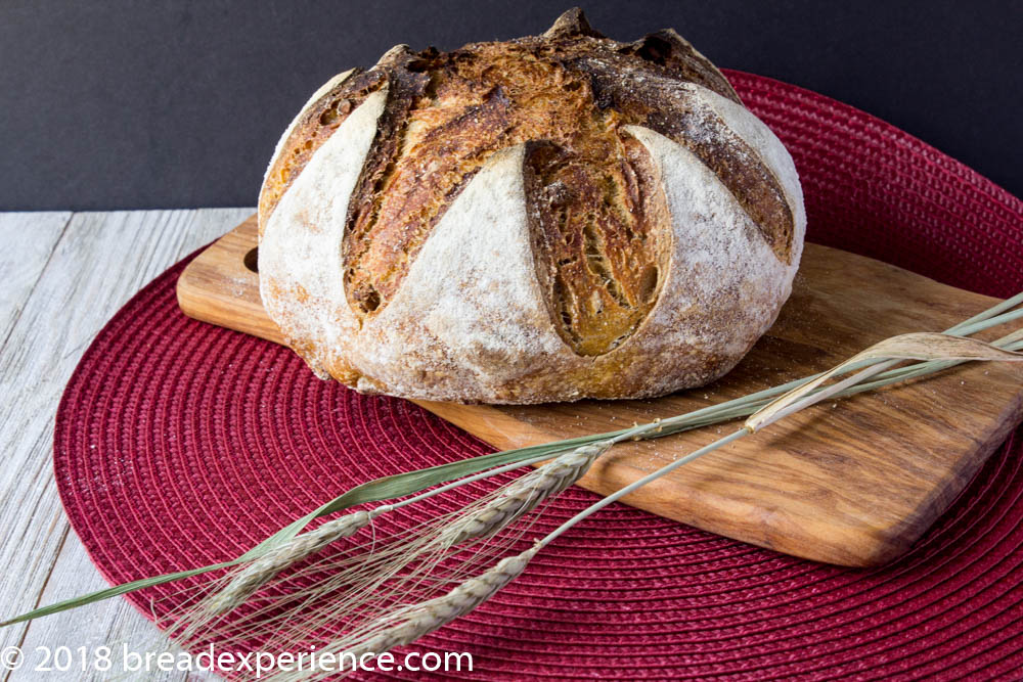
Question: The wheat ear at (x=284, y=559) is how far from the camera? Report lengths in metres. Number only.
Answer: 0.566

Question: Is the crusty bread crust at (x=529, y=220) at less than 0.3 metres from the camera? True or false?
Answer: false

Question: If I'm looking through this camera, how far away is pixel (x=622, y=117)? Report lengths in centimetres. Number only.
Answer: 65.8

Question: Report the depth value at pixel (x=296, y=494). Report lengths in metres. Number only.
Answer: 0.657

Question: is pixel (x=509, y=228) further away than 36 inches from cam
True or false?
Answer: false

